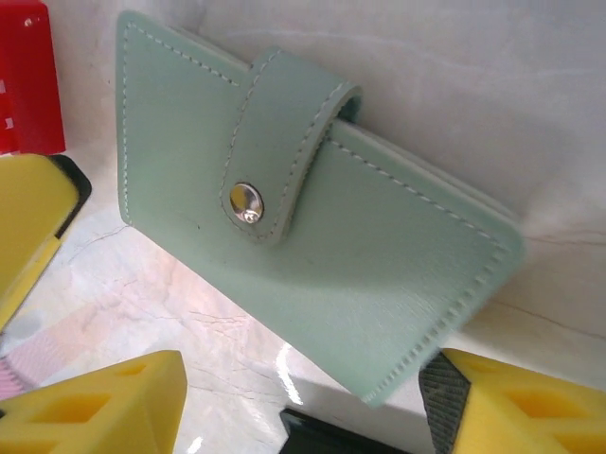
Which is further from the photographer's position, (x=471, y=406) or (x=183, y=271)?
(x=183, y=271)

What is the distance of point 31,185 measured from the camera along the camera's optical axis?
9.1cm

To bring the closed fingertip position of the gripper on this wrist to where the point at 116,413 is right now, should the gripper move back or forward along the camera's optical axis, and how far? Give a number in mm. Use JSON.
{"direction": "back", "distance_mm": 31}

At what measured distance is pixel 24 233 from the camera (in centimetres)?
8.6

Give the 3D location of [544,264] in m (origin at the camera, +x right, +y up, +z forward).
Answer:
(0.053, -0.008, 0.079)

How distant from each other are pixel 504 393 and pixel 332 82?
6.7 centimetres

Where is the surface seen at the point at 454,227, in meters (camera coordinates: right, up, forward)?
(0.028, 0.000, 0.067)

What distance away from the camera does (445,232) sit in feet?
0.223

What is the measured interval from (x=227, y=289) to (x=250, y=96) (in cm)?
5.9

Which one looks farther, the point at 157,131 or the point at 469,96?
the point at 157,131

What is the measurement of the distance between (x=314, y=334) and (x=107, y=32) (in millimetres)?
116

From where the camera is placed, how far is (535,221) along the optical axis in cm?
7.6

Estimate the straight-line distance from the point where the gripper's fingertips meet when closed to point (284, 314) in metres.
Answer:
0.015

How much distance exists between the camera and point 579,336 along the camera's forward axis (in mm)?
82

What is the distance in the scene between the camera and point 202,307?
0.169 metres

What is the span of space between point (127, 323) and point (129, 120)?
16.5 centimetres

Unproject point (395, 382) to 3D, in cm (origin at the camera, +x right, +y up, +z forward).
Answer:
(2.3, -3.7, 9.0)

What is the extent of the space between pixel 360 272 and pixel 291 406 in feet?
0.360

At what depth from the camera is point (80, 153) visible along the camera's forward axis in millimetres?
166

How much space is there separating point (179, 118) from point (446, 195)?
0.066 metres

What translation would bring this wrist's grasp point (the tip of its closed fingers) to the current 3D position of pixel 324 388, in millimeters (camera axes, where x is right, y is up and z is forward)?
(9, -27, 51)

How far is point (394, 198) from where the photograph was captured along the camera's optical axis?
71mm

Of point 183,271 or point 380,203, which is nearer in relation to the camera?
point 380,203

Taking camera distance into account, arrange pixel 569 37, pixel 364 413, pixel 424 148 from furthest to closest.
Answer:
1. pixel 364 413
2. pixel 424 148
3. pixel 569 37

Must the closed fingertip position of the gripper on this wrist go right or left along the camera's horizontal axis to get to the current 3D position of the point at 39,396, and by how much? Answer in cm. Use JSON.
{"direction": "left", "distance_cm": 4.9}

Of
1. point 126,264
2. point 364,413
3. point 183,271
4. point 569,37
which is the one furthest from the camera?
point 126,264

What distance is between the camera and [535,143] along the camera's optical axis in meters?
0.070
